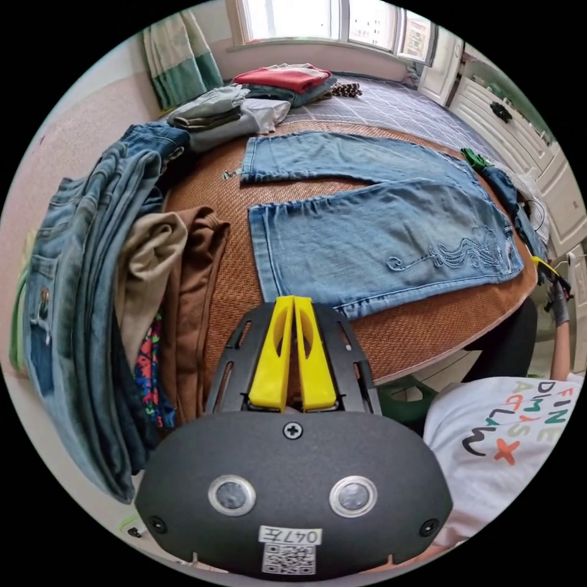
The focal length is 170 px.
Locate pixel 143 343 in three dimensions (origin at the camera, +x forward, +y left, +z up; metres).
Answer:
(0.236, 0.278, -0.082)

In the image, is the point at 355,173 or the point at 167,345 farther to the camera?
the point at 355,173

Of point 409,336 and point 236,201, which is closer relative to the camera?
point 409,336

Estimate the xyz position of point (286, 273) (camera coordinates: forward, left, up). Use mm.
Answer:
(395, 19, 59)

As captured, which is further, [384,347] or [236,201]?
[236,201]

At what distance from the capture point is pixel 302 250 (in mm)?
409

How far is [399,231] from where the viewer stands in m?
0.379

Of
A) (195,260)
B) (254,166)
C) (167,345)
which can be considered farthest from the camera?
(254,166)

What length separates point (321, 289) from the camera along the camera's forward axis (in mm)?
382

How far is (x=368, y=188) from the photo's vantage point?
1.355 feet

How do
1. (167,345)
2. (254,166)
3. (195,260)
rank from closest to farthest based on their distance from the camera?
(167,345) < (195,260) < (254,166)

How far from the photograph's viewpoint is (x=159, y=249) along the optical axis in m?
0.253

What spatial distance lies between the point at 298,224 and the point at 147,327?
41.3 centimetres

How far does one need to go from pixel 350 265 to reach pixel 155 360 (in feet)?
1.532

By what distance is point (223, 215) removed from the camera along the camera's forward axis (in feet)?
1.441

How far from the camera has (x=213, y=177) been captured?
1.591 ft

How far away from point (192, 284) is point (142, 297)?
0.494 feet

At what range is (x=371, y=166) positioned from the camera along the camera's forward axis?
1.351 feet

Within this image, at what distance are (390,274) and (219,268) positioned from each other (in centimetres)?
42.0

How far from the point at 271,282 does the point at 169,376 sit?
1.045ft

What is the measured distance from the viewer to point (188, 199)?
469 mm

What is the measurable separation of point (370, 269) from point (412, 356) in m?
0.243

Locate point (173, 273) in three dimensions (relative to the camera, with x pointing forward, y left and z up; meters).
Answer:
(0.321, 0.265, 0.056)
